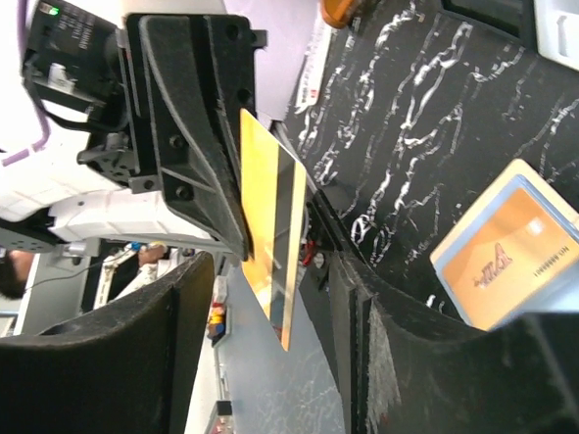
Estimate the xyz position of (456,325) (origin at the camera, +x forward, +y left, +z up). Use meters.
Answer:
(0.075, -0.033, -0.021)

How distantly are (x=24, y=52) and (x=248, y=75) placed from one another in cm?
14.2

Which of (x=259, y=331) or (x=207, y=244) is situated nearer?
(x=207, y=244)

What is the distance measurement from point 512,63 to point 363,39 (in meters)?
0.25

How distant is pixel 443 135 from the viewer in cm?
32.5

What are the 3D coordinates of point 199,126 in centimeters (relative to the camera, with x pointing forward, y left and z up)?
(18.2, 4.3, 4.3)

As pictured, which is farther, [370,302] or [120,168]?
[120,168]

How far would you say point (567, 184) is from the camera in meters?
0.22

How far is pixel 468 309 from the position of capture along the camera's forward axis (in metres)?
0.26

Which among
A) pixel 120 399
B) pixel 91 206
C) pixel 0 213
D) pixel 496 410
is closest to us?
pixel 496 410

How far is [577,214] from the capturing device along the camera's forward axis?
0.705 feet

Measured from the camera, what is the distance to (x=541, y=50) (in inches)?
8.46

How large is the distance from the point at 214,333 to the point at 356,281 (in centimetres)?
83.4

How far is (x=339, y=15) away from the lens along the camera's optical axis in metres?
0.51

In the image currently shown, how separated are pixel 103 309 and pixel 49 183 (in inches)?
13.74

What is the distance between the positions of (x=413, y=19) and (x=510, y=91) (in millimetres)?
170

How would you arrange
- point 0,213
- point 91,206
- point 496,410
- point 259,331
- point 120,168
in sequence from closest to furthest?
point 496,410 < point 120,168 < point 0,213 < point 91,206 < point 259,331

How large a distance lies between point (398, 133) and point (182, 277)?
32.6 cm

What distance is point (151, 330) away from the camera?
75 millimetres

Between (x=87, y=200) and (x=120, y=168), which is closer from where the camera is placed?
(x=120, y=168)

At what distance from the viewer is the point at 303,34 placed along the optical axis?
687mm

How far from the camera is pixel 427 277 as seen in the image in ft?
1.04

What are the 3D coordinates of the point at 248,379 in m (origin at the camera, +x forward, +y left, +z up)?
(0.702, 0.075, -0.296)
